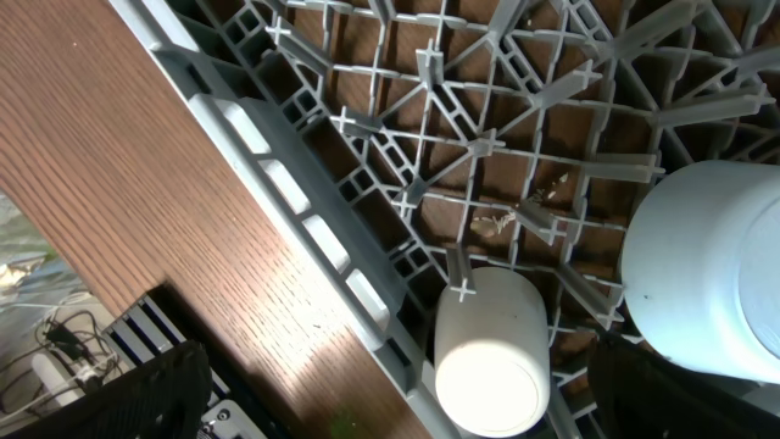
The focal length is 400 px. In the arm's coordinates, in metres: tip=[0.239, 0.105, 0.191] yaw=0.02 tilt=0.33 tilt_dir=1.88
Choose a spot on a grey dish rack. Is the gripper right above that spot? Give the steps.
Grey dish rack: pixel (217, 46)
Where the gripper would land: (418, 229)
Gap right in the picture ≈ -0.138 m
Gap up in the picture ≈ 0.125 m
Picture right, in the arm's axes = (cos(yaw), sin(yaw)) = (cos(0.02), sin(0.02)) = (1.000, 0.020)
Picture up, in the arm's axes = (-sin(yaw), cos(yaw)) = (-0.020, 1.000)
Move = gap right · picture right + gap up · picture up = -0.138 · (1.000, 0.020) + 0.125 · (-0.020, 1.000) = (-0.141, 0.122) m
New position = tip + move = (0.239, 0.105) + (-0.141, 0.122) = (0.098, 0.227) m
Distance to move = √((-0.141)² + 0.122²) = 0.186 m
Lined up (within 0.02 m)? 0.186 ≥ 0.02, so no
